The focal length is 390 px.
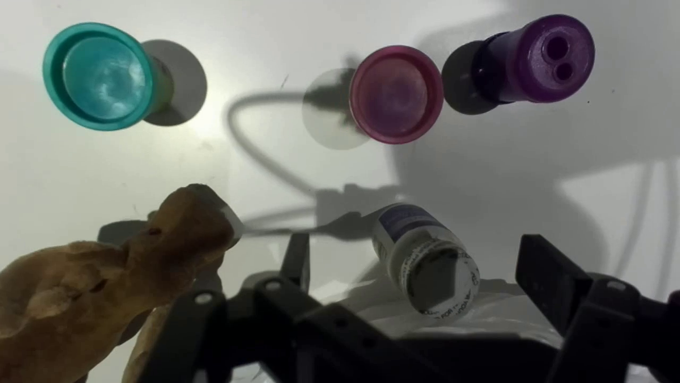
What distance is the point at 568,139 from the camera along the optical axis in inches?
11.09

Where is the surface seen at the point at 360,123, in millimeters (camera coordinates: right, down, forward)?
(10, -37, 207)

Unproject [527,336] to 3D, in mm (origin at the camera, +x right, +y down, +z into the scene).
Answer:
(104, 80, 217)

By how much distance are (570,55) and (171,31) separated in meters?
0.23

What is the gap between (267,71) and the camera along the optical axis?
249 mm

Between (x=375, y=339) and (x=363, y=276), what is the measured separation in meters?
0.20

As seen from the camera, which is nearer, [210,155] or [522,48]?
[522,48]

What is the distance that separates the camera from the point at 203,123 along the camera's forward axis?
25.2 cm

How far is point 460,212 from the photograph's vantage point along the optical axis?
286 millimetres

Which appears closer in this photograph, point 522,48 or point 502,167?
point 522,48

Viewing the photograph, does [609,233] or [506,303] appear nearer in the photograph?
[506,303]

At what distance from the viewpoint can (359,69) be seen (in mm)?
200

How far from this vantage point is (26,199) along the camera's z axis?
251mm

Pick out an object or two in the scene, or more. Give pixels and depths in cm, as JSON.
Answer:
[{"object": "pink-lidded Play-Doh tub", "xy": [395, 94], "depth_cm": 21.0}, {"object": "purple container", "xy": [534, 60], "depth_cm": 20.7}]

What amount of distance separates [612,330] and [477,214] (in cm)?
20.3

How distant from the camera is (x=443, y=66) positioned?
0.854ft

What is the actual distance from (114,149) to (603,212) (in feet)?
1.16

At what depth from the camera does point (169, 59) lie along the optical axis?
24.1 cm
